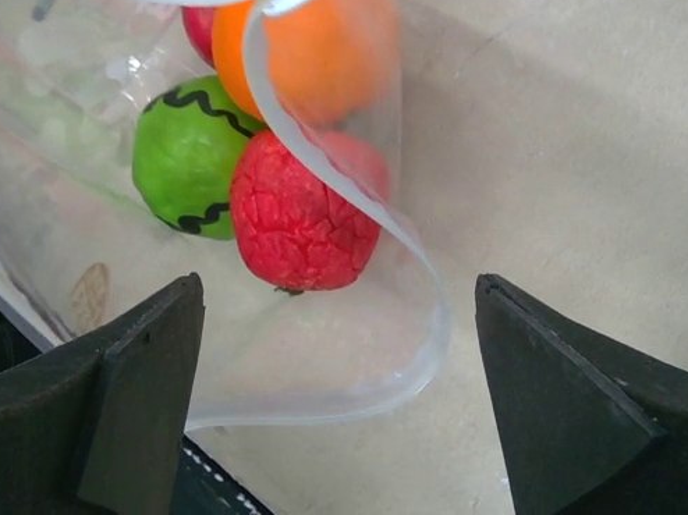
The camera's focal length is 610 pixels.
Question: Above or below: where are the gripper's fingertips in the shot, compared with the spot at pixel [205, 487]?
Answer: above

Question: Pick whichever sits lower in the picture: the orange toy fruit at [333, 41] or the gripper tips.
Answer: the gripper tips

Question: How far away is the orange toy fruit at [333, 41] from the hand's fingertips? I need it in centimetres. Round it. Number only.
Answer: 10

